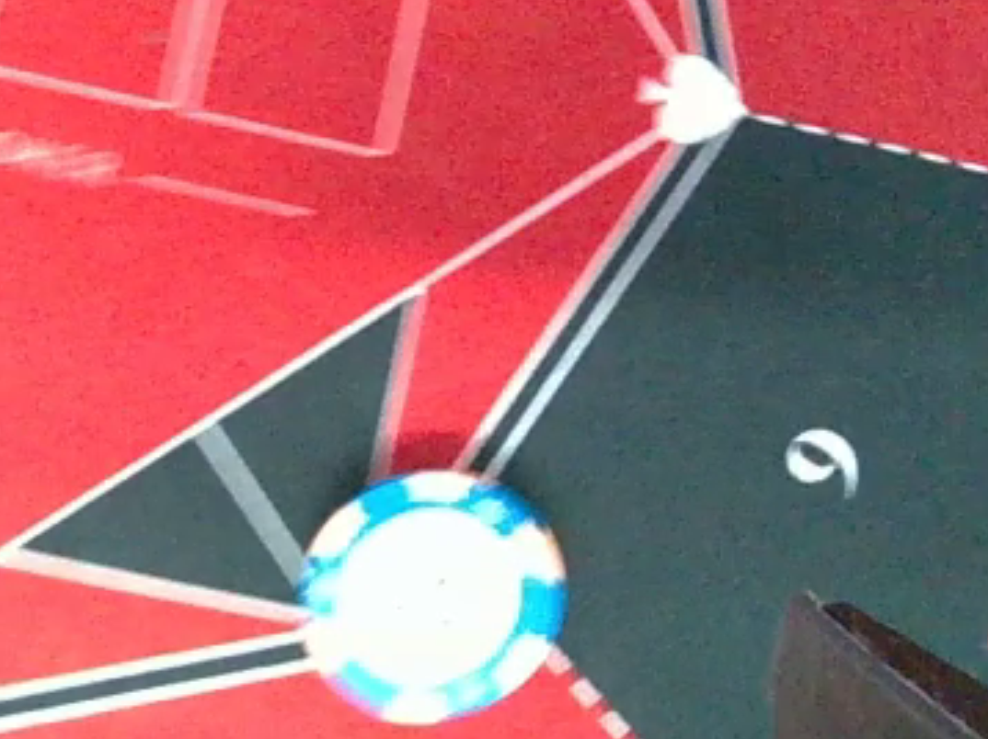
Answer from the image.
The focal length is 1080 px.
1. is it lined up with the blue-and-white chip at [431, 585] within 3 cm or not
no
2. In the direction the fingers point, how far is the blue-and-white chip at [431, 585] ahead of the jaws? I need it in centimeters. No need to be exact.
7 cm
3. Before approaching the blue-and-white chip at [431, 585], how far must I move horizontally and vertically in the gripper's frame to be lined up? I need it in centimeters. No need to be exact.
1 cm right and 5 cm down
